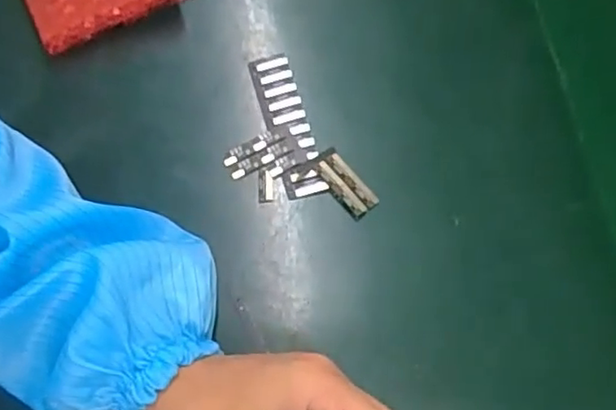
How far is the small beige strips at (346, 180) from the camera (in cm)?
36.2
